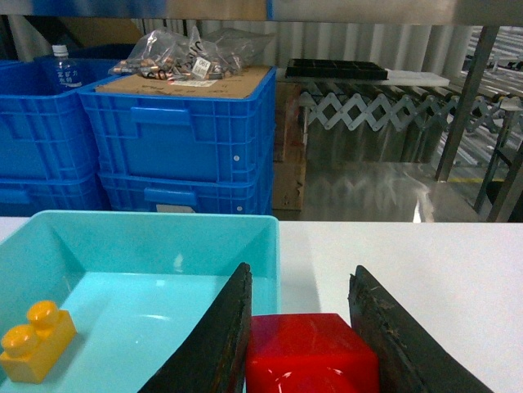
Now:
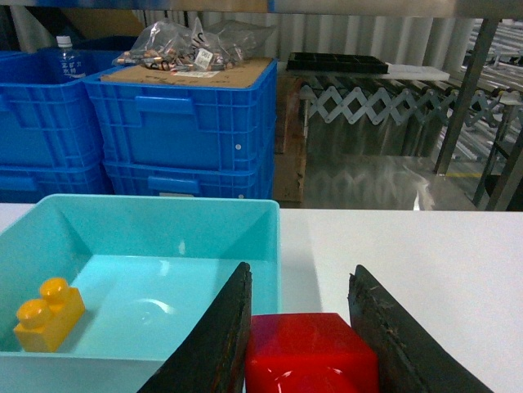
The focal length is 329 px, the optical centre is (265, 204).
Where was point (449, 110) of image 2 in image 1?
[450, 115]
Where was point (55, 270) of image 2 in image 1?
[46, 289]
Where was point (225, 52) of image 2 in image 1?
[223, 61]
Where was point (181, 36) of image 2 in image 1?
[178, 45]
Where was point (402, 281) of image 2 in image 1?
[407, 298]
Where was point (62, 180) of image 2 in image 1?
[56, 192]
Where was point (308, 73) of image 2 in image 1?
[307, 79]
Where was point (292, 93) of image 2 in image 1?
[291, 100]
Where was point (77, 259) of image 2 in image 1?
[68, 277]
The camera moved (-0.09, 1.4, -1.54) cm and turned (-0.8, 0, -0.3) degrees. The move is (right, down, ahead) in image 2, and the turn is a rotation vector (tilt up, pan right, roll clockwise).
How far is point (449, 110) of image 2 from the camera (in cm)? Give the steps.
Same point in image 1: (450, 115)
Lens distortion: small
With the camera's turn undone = (450, 115) rotated by (0.8, 0, 0.3) degrees = (451, 111)
Disparity in x = 451 - 449 = 2 px, too small to triangulate
Depth by eye: about 146.5 cm
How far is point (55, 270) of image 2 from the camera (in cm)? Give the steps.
Same point in image 1: (46, 289)
Lens distortion: small
With the camera's turn undone = (46, 289) rotated by (0.8, 0, 0.3) degrees = (46, 283)
Disparity in y = 283 - 270 = 13 px
Pixels from centre = 283 - 204 = 79 px
Depth = (focal length * move down - pixels from centre * move ahead) / disparity = (329 * 1.4 - 79 * (-1.54)) / 13 = (460.6 - (-121.66)) / 13 = 582.26 / 13 = 44.8 cm
